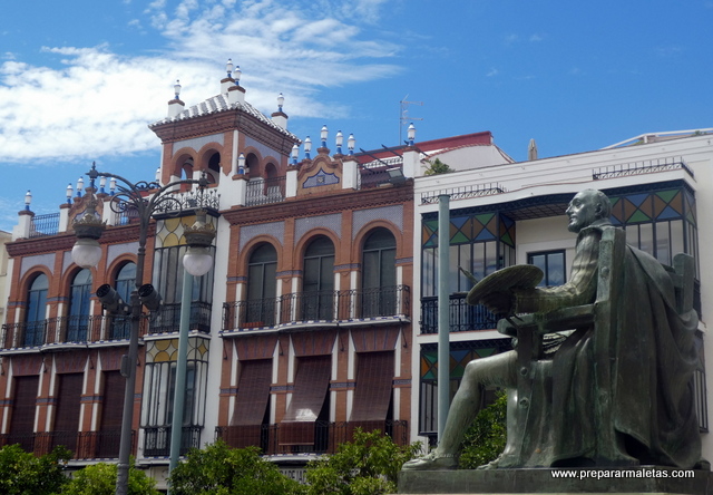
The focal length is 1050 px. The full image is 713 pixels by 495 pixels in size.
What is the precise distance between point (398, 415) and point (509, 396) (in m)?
20.0

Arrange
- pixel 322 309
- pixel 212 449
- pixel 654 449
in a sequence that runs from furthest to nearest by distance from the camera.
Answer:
pixel 322 309
pixel 212 449
pixel 654 449

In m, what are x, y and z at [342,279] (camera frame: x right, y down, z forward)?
(-0.41, 0.95, 31.33)

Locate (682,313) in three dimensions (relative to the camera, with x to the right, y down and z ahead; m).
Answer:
(2.92, 0.59, 9.45)

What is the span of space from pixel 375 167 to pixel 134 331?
1931 centimetres

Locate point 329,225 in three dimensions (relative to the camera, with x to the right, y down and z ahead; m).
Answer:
(-0.84, -0.67, 32.22)

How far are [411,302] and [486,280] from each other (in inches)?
818

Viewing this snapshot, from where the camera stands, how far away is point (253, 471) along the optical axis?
2459cm

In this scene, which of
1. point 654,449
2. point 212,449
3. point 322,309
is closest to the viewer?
point 654,449

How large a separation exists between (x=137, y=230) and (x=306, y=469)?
547 inches

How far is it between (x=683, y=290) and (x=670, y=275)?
0.19 metres

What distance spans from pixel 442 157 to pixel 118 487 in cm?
1998

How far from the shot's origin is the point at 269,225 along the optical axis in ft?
110

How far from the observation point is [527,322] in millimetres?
9250

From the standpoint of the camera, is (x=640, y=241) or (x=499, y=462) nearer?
(x=499, y=462)

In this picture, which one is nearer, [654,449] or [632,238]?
[654,449]

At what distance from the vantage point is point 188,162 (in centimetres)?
3725

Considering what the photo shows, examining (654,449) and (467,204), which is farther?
(467,204)

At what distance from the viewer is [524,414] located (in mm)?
9172

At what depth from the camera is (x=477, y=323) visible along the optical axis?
27906mm

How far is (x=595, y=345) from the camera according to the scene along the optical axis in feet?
29.3

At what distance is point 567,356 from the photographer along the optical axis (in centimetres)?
907

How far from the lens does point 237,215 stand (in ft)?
112
